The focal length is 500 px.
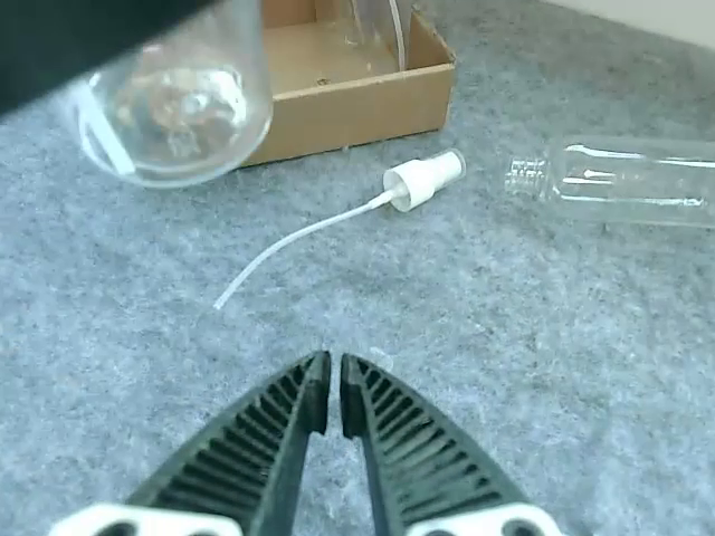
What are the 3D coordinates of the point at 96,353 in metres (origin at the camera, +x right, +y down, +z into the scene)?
(-0.113, 0.035, 0.209)

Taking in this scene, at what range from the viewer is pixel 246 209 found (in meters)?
0.26

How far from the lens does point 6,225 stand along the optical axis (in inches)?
9.96

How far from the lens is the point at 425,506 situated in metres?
0.08

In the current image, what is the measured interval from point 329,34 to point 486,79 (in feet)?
0.39

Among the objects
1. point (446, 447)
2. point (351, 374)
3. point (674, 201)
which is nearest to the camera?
point (446, 447)

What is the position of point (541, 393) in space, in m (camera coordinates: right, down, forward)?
(0.067, 0.049, 0.198)

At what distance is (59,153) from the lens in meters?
0.29

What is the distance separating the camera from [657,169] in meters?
0.28

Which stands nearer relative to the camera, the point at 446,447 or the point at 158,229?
the point at 446,447

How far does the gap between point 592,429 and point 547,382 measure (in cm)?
2.3

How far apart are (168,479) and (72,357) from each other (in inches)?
6.12

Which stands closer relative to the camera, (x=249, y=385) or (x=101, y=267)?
(x=249, y=385)

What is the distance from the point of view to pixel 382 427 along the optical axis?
0.10m

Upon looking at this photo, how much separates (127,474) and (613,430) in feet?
0.58

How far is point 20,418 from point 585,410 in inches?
8.53

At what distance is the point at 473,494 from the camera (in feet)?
0.27

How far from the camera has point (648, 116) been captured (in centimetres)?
30.4

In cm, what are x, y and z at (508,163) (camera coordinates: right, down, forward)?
(7.7, -5.8, 27.9)

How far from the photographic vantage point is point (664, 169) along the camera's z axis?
27.6 centimetres

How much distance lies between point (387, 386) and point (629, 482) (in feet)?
0.38

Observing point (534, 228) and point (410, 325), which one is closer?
point (410, 325)

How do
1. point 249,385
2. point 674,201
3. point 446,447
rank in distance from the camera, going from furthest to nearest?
point 674,201 > point 249,385 > point 446,447
